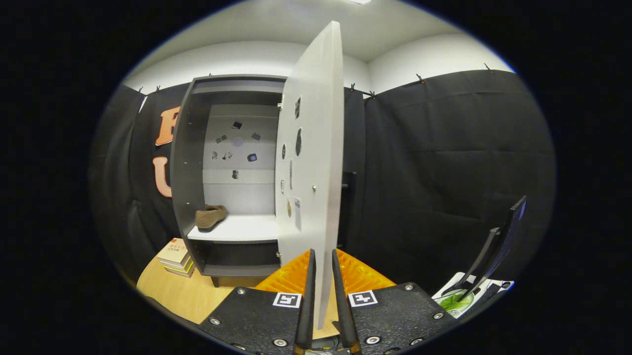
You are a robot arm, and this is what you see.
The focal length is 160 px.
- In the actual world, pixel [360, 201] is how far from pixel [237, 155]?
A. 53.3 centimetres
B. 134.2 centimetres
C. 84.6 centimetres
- C
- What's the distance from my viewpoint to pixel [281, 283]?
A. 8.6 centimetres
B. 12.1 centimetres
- A
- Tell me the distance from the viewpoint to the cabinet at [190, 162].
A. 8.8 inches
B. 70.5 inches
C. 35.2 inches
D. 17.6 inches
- D
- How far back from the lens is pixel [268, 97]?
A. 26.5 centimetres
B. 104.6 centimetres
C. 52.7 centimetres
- C
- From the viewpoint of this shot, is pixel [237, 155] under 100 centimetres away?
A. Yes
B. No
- A
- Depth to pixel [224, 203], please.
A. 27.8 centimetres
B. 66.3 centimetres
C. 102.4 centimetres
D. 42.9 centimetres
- B
